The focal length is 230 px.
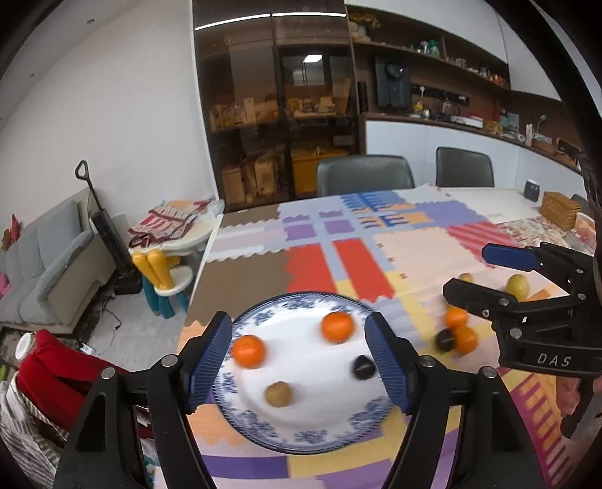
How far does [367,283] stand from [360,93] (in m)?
1.330

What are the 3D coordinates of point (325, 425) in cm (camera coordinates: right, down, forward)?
(2.6, 16.1, 17.5)

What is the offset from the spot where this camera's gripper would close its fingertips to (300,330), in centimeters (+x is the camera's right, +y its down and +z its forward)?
(0.3, 6.0, 15.3)

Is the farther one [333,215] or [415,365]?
[333,215]

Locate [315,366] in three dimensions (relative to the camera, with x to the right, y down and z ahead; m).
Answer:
(0.019, 0.124, 0.239)

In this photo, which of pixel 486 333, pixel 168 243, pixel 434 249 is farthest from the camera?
pixel 168 243

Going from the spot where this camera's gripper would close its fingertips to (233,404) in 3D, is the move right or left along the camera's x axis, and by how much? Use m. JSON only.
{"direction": "left", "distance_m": 0.066}

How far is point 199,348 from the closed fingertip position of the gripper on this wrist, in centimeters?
6.2

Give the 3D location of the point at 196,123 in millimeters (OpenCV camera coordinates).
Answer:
(-666, -873, 1234)

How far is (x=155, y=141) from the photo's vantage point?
1.227 meters

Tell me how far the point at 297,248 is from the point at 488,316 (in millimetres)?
379

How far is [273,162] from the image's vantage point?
128.1 cm

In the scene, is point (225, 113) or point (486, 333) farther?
point (225, 113)

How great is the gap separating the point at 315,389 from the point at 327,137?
1365 mm

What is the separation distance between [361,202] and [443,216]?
236 mm

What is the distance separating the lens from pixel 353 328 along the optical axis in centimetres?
25.5

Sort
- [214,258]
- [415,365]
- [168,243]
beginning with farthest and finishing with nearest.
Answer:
[168,243] > [214,258] > [415,365]

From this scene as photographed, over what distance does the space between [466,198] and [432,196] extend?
0.137 metres

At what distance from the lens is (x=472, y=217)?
0.507m

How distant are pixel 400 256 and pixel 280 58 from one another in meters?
1.168

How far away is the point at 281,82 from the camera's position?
3.055 ft

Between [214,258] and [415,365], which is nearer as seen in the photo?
[415,365]

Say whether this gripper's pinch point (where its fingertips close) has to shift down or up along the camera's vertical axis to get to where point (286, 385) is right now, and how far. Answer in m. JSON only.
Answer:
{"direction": "down", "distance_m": 0.092}

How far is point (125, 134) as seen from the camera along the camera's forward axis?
113.4 cm

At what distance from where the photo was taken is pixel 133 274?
1556mm

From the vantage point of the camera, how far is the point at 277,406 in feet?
0.624

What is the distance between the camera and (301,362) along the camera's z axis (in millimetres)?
245
